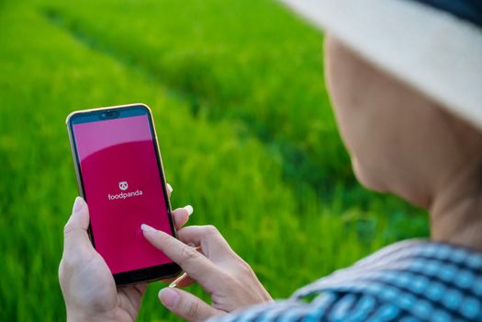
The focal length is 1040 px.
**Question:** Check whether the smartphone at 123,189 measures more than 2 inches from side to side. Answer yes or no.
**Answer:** yes

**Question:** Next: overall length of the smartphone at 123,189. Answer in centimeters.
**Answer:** About 14.8 centimeters.

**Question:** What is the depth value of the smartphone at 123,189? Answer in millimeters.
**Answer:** Roughly 870 millimeters from the viewpoint.

